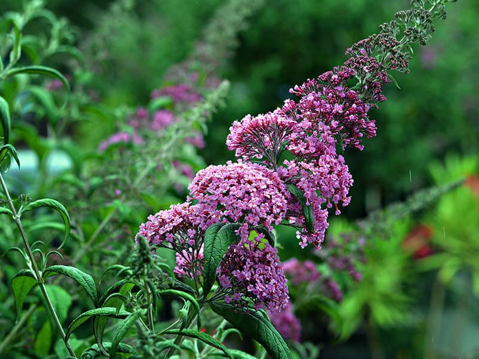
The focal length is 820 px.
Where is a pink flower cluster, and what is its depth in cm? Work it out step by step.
Location: (240, 195)
Edge pixels: (191, 183), (286, 206)
Apparent size = √((286 - 191)² + (206 - 183)²) = 98 px
Real size ≈ 5.7 cm
Distance = focal length × real size / apparent size = 820 × 5.7 / 98 = 47.7 cm
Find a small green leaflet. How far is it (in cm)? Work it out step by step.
Location: (217, 250)
Edge pixels: (204, 296), (225, 224)
Apparent size = √((225 - 204)² + (296 - 224)²) = 75 px
Real size ≈ 4.2 cm
Distance = focal length × real size / apparent size = 820 × 4.2 / 75 = 45.9 cm
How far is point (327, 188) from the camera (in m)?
0.493
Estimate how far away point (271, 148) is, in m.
0.523
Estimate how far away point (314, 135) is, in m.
0.508
